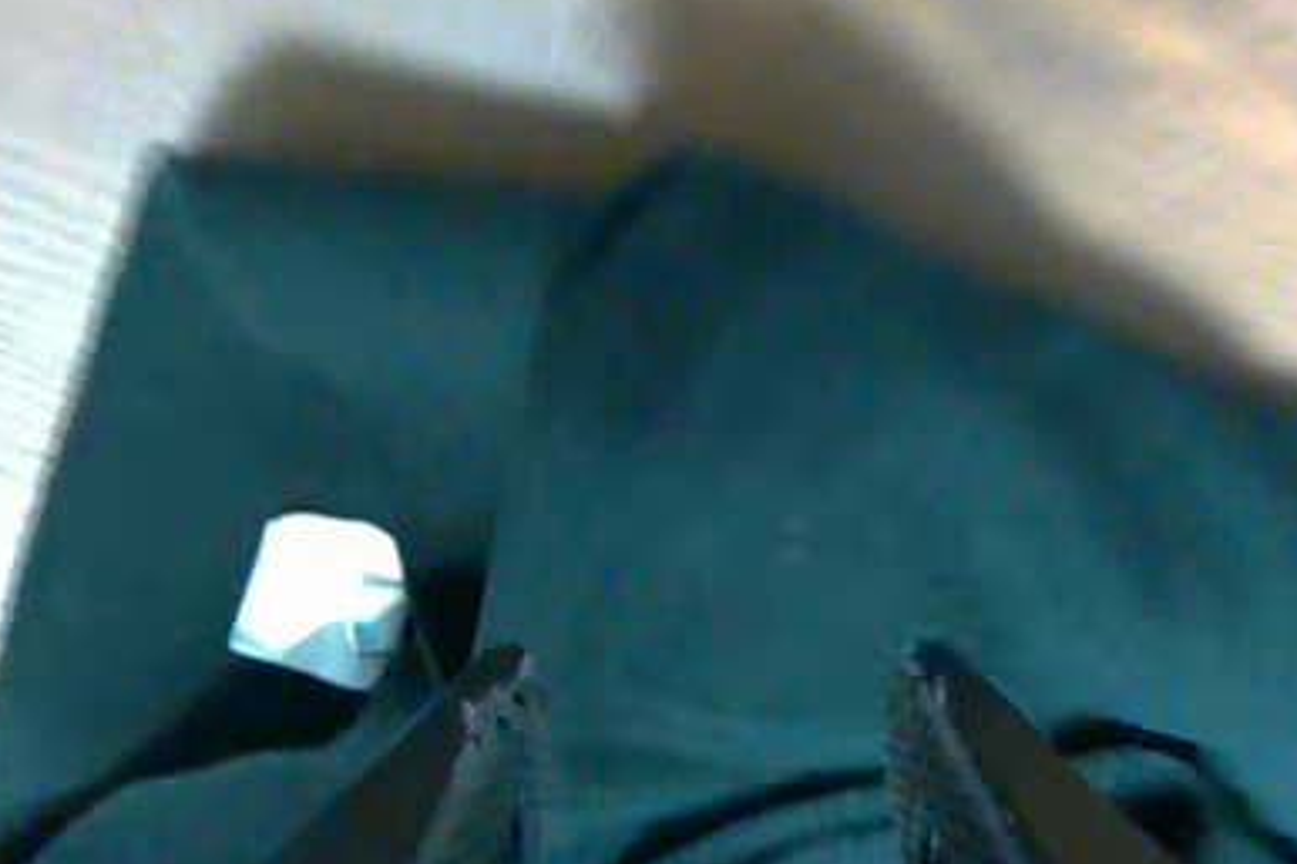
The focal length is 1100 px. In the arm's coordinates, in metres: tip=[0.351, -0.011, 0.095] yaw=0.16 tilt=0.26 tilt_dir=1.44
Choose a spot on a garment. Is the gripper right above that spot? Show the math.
Garment: at (784, 458)
Spot straight below the gripper: (681, 480)
Gap right in the picture ≈ 0.013 m
Gap up in the picture ≈ 0.002 m
Picture right, in the arm's axes = (cos(yaw), sin(yaw)) = (cos(0.16), sin(0.16)) = (0.987, 0.159)
Picture up, in the arm's axes = (-sin(yaw), cos(yaw)) = (-0.159, 0.987)
Move = gap right × picture right + gap up × picture up = 0.013 × (0.987, 0.159) + 0.002 × (-0.159, 0.987) = (0.013, 0.004) m
Target = tip + move = (0.351, -0.011) + (0.013, 0.004) = (0.364, -0.007) m
Distance to move = √(0.013² + 0.004²) = 0.014 m
Lined up (within 0.02 m)? 0.014 < 0.02, so yes
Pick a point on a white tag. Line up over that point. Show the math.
White tag: at (320, 620)
Spot straight below the gripper: (681, 480)
Gap right in the picture ≈ -0.064 m
Gap up in the picture ≈ -0.042 m
Picture right, in the arm's axes = (cos(yaw), sin(yaw)) = (cos(0.16), sin(0.16)) = (0.987, 0.159)
Picture up, in the arm's axes = (-sin(yaw), cos(yaw)) = (-0.159, 0.987)
Move = gap right × picture right + gap up × picture up = -0.064 × (0.987, 0.159) + (-0.042) × (-0.159, 0.987) = (-0.056, -0.052) m
Target = tip + move = (0.351, -0.011) + (-0.056, -0.052) = (0.295, -0.063) m
Distance to move = √((-0.056)² + (-0.052)²) = 0.076 m
Lined up already (within 0.02 m)? 0.076 ≥ 0.02, so no
